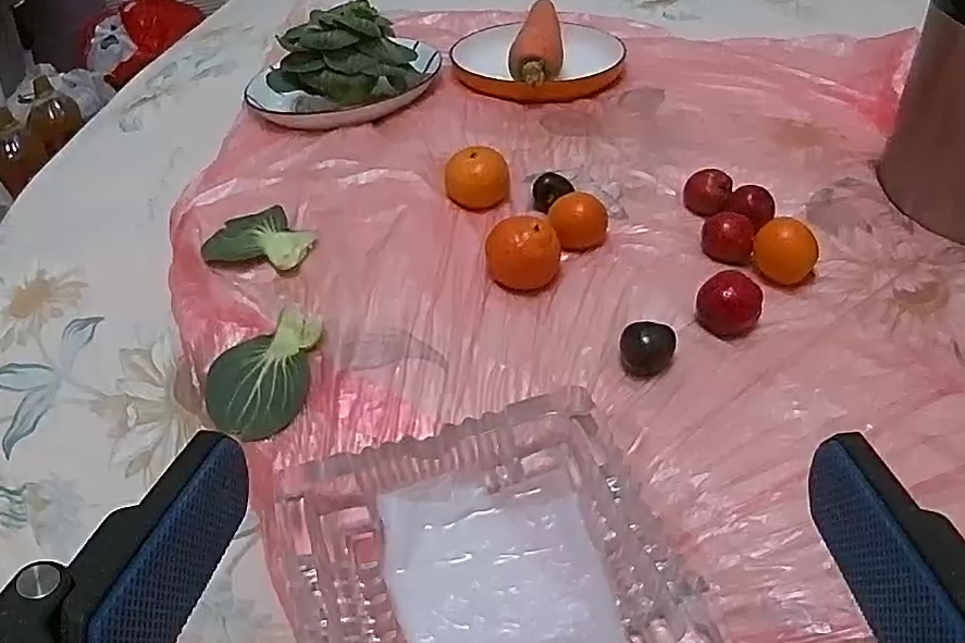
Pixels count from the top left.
Can you estimate how wide the large orange at (521, 249) actually is?
A) 21 millimeters
B) 43 millimeters
Answer:
B)
Distance of the floral bedspread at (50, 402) from the lens?
A) 469 millimeters
B) 311 millimeters
Answer:
B)
Compute the norm of the vector from the floral bedspread at (50, 402) to the large orange at (521, 249).
A) 143 millimeters
B) 296 millimeters
Answer:
B)
